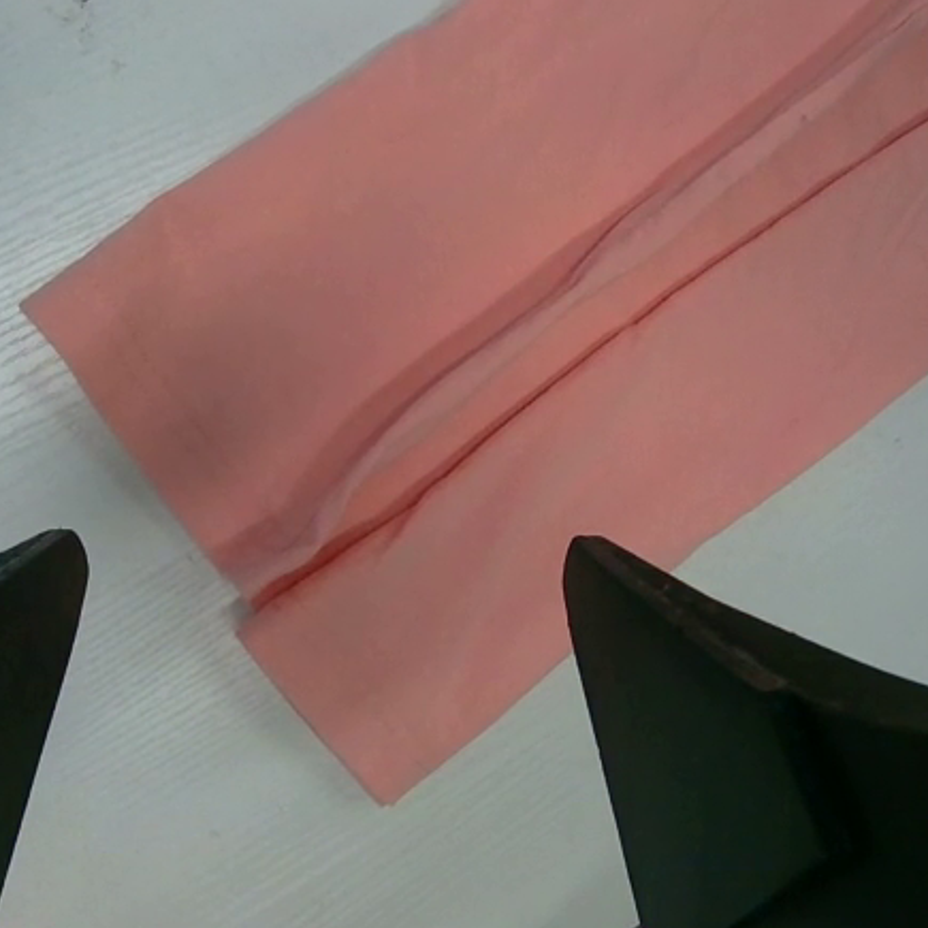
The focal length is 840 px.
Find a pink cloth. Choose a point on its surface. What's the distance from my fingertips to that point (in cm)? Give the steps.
Where the fingertips would meet: pixel (323, 552), depth ≈ 14.9 cm
Pink cloth: pixel (592, 261), depth ≈ 30.9 cm
Forward = object depth − fingertip depth = 30.9 − 14.9 = 16.0 cm
Right of the fingertips ≈ 9.4 cm
Down from the fingertips ≈ -9.0 cm
Straight-line distance = √(forward² + right² + down²) = √(16.0² + 9.4² + (-9.0)²) = 20.6 cm
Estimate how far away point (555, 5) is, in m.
0.295
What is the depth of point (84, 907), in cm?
29.7
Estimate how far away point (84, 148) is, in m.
0.265
